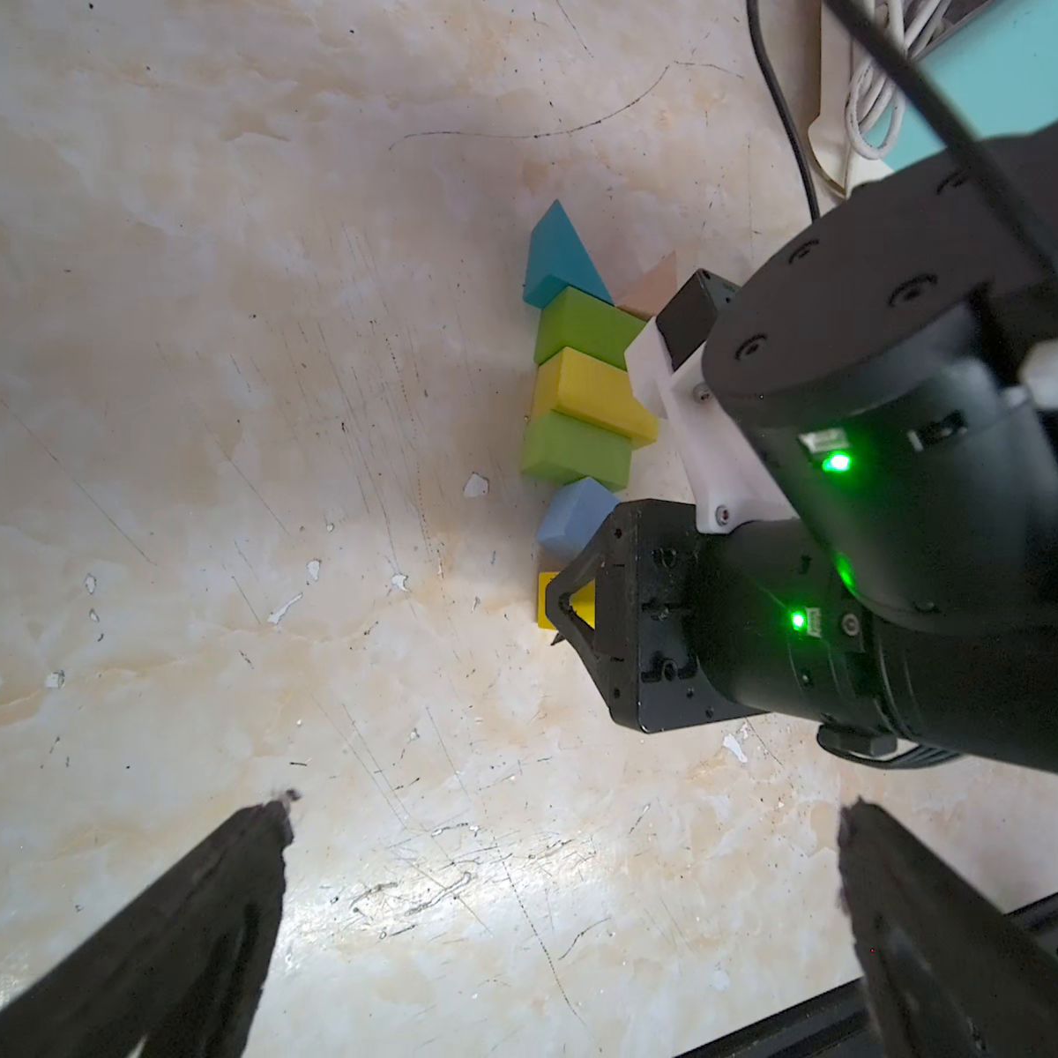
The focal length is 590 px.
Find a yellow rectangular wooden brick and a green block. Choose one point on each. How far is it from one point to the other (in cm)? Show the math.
Yellow rectangular wooden brick: pixel (583, 387), depth ~ 28.5 cm
Green block: pixel (571, 450), depth ~ 28.3 cm
Offset across the image ~ 2.9 cm
Depth offset = 28.5 - 28.3 = 0.2 cm
Straight-line distance = sqrt(offset across the image**2 + depth offset**2) = sqrt(2.9**2 + 0.2**2) = 2.9 cm
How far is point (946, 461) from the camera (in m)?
0.089
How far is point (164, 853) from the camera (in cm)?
20.9
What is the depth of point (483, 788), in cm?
26.6
